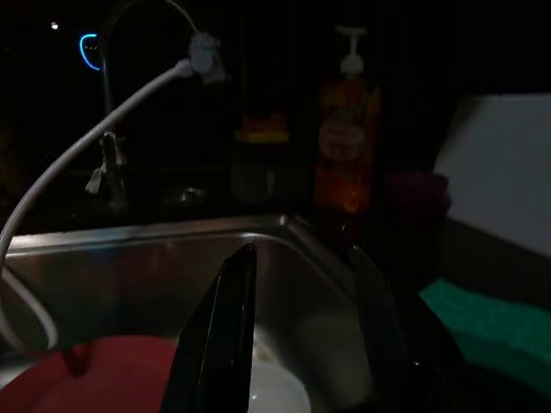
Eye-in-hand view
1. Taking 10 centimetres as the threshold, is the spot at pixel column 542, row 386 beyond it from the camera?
yes
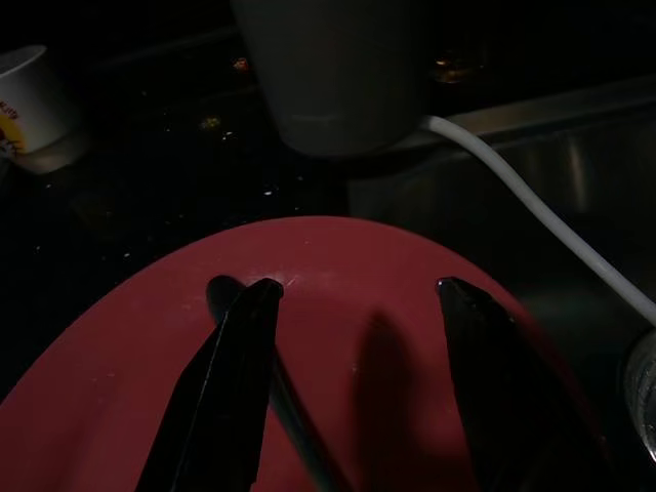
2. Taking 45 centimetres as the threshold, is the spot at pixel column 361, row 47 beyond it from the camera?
no
